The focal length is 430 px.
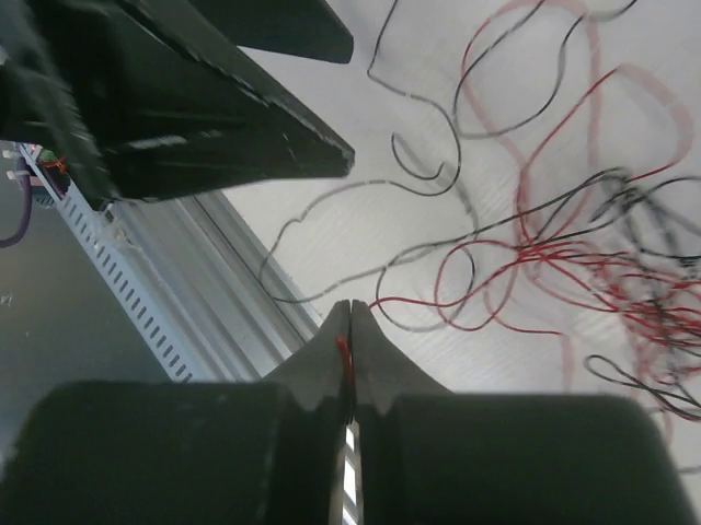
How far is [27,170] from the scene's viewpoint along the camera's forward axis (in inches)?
18.14

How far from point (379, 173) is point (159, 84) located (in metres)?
0.19

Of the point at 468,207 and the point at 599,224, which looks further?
the point at 468,207

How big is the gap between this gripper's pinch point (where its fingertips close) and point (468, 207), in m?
0.15

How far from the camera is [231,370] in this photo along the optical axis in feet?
1.21

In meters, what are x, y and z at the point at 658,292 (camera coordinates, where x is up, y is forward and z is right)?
(-0.018, 0.239, 0.172)

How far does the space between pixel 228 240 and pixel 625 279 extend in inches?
11.23

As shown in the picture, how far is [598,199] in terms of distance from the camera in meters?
0.25

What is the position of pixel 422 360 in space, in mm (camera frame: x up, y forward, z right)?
(-69, 298, 48)

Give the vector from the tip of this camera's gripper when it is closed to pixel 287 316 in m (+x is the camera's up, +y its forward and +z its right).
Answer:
(-0.027, 0.191, -0.051)

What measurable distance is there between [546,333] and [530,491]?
0.854 feet

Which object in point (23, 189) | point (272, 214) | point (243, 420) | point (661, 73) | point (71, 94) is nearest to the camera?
point (243, 420)

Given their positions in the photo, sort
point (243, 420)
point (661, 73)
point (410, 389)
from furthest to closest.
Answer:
point (661, 73), point (410, 389), point (243, 420)

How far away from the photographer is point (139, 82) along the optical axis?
11.8 centimetres

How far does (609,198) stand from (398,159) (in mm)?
129

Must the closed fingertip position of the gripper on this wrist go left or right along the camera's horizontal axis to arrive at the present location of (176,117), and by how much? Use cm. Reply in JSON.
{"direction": "left", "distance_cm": 5.1}

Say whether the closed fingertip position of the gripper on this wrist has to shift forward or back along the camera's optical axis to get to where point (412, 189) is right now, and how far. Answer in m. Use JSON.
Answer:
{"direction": "forward", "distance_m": 0.139}

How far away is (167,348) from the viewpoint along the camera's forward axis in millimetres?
400

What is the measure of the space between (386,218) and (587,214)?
0.407ft

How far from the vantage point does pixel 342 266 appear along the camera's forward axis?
1.035 ft

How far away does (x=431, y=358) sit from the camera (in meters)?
0.29

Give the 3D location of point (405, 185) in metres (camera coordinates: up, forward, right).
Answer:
(0.051, 0.290, 0.035)

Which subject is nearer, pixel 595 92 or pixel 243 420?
pixel 243 420

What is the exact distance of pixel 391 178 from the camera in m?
0.29

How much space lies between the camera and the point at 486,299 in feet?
0.91

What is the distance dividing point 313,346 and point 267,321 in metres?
0.25

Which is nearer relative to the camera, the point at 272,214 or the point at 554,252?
the point at 554,252
